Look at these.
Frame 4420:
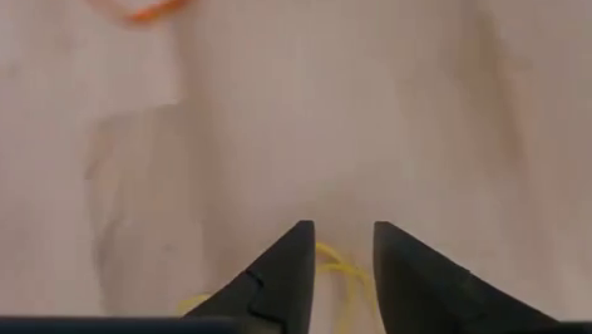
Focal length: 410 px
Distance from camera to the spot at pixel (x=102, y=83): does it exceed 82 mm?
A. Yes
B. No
A
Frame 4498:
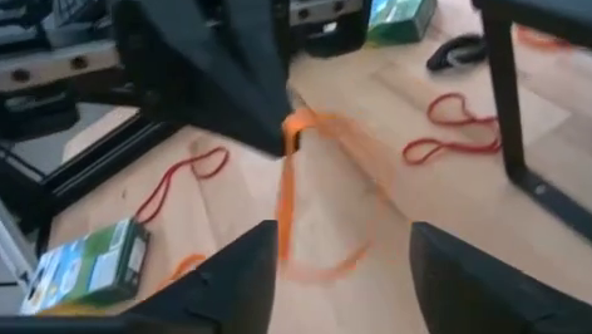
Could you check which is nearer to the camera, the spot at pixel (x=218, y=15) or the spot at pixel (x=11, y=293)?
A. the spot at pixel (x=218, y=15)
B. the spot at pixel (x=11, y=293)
A
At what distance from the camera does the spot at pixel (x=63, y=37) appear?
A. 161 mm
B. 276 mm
A
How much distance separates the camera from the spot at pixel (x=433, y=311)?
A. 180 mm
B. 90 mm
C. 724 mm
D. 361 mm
B
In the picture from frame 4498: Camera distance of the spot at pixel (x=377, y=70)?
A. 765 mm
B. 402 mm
B
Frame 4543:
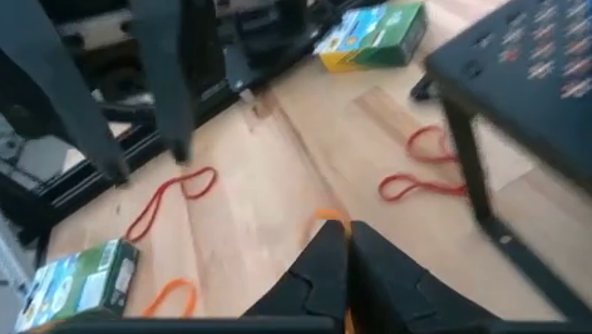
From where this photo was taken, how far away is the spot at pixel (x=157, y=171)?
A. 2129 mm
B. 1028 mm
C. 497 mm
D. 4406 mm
C
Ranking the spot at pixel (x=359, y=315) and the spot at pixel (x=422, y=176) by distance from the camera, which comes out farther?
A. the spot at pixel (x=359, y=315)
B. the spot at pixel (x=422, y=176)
B
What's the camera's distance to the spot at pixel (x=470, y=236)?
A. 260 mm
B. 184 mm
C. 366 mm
A
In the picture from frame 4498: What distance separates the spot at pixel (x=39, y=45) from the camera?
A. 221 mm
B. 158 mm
B
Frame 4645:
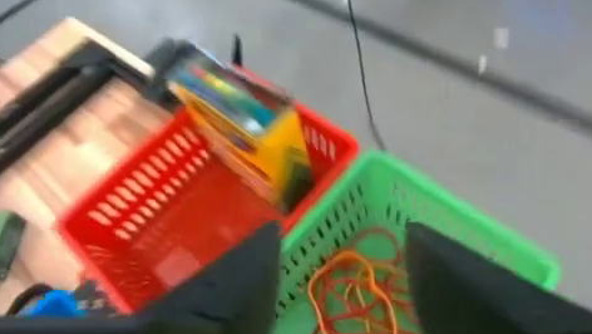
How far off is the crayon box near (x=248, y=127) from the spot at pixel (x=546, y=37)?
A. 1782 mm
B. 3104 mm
A
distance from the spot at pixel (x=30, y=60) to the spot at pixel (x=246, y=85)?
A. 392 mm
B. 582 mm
B
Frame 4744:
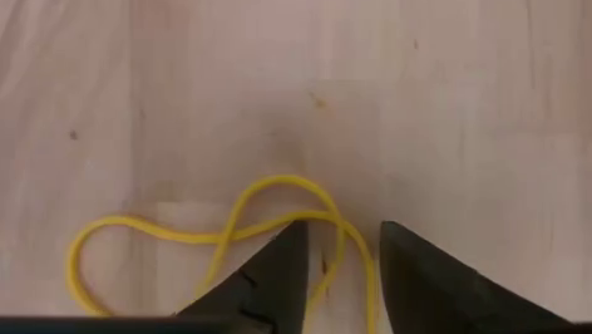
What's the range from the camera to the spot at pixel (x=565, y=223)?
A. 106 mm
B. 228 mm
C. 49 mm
A
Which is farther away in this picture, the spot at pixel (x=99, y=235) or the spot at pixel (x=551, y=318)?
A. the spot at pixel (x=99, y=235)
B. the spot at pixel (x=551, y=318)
A
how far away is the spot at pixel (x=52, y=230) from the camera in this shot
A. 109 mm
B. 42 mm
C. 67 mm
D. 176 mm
A
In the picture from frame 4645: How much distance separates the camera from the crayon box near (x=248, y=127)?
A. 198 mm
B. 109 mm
A
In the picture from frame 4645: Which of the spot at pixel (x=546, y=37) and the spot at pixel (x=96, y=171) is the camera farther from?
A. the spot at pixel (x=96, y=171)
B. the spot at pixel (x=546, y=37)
B
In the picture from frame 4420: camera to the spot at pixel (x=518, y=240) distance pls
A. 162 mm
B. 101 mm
A
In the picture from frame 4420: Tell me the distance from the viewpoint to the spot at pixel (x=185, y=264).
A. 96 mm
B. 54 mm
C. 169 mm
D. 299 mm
C
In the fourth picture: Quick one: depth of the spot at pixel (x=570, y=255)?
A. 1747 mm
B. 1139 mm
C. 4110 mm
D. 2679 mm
B
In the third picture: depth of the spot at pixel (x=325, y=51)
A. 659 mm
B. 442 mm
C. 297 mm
B
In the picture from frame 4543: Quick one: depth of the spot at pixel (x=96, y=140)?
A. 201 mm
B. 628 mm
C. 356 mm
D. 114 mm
D
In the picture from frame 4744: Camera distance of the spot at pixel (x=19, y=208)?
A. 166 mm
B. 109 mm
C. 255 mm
B
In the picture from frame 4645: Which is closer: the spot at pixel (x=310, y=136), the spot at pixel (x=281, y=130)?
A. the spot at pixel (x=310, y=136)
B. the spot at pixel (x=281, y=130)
B
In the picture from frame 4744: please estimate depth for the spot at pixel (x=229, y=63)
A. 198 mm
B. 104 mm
B
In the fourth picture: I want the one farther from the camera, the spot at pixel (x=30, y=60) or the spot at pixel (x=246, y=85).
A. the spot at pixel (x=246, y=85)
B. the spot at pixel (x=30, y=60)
B
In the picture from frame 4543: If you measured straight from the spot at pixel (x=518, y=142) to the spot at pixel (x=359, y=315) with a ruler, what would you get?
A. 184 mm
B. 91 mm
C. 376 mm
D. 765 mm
B
